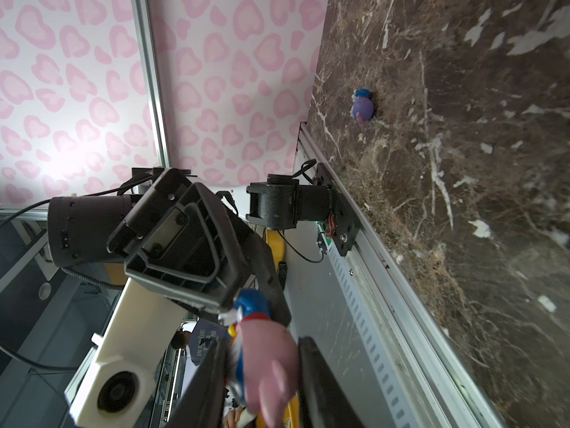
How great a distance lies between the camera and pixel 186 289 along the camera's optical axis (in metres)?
0.111

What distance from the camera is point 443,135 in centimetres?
23.2

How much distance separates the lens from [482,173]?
19.8 centimetres

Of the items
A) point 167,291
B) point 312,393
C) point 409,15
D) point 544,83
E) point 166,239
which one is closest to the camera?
point 312,393

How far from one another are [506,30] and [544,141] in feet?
0.267

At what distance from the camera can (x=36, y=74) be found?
516 millimetres

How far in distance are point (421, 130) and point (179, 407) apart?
0.286 m

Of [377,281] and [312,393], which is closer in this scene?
[312,393]

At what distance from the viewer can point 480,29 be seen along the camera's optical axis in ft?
0.660

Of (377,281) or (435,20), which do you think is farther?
(377,281)

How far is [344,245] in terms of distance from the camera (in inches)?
15.58

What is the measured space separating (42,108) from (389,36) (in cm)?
79.3

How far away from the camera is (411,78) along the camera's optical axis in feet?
0.895

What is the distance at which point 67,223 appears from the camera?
0.553ft

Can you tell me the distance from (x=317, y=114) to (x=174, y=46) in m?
0.369

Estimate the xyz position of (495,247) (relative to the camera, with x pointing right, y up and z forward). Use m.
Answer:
(0.149, -0.022, 0.188)

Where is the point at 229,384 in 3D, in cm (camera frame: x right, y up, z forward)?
(-1.9, -5.4, 8.0)
